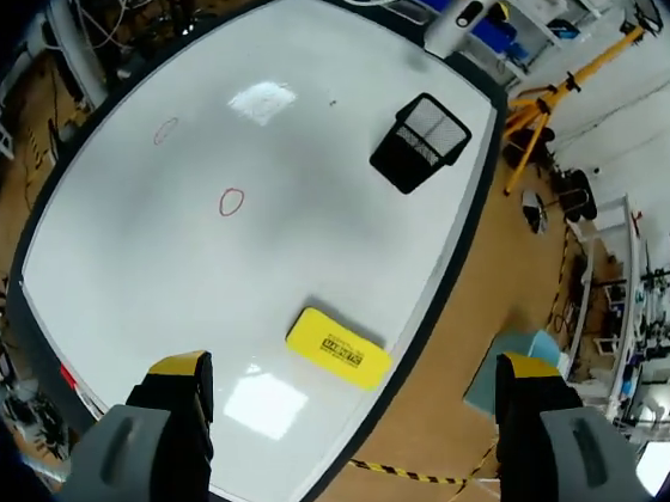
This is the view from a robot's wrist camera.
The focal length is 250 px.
1. camera to the spot at column 450, row 312 distance pls
Measure in cm.
117.8cm
2. Depth estimate for the yellow eraser at column 339, row 346, please. Measure in cm.
24.1cm
3. How far away does the spot at column 560, row 306 sit from the point where this was shot? Measure in cm.
140.2cm
